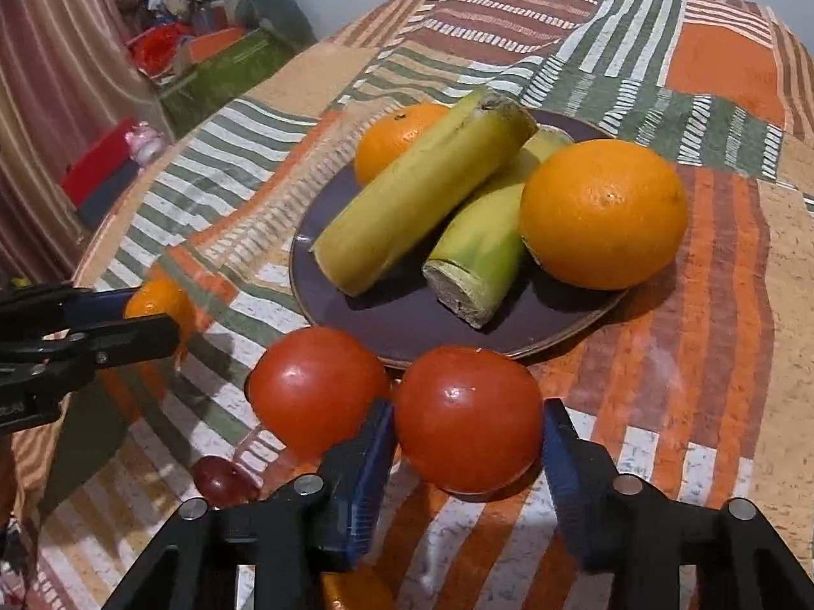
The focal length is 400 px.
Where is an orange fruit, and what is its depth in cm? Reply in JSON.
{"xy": [395, 130], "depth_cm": 18.4}
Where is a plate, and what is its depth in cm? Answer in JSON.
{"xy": [398, 319], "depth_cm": 17.5}
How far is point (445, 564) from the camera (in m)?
0.10
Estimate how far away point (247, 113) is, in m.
0.33
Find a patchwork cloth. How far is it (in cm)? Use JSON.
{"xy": [782, 368], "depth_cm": 11.7}
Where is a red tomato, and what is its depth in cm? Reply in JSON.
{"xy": [466, 408], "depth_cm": 10.1}
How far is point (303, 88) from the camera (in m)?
0.35
